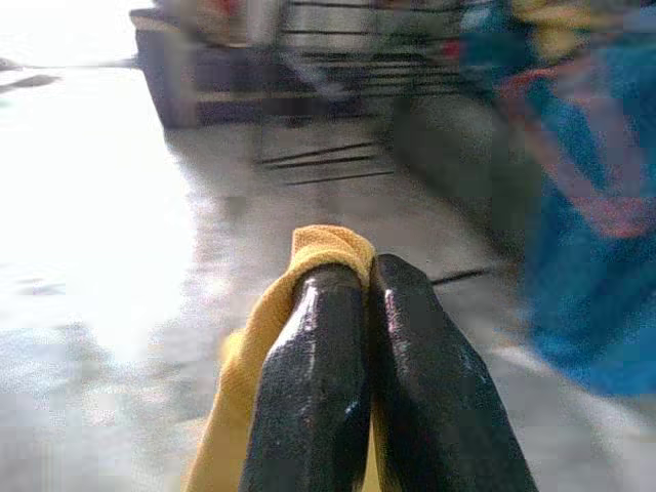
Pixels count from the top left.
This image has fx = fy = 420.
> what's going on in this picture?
a black two-fingered gripper is holding some fabric above a shiny grey floor, with a blurry rack and more fabric in the background.
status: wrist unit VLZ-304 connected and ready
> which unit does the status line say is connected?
vlz-304
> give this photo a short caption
gripper holding a cloth
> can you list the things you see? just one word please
cloth
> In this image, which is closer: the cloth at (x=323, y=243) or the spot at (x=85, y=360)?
cloth at (x=323, y=243)
